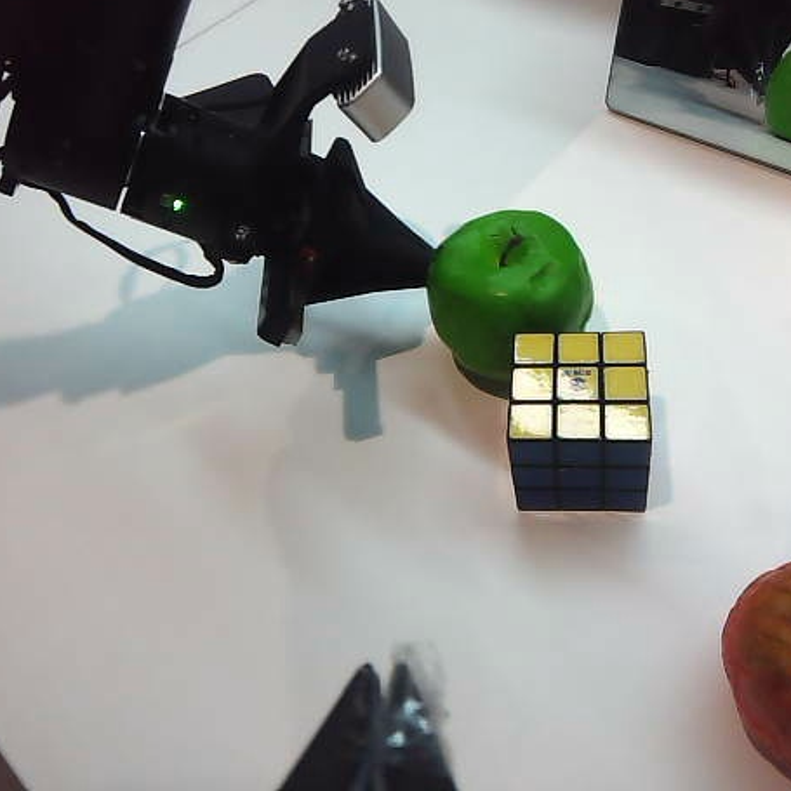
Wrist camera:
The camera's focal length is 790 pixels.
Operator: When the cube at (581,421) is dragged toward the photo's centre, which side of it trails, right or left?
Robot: right
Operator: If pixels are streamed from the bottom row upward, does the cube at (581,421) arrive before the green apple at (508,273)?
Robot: yes
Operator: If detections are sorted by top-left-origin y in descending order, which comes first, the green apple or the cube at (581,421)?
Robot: the cube
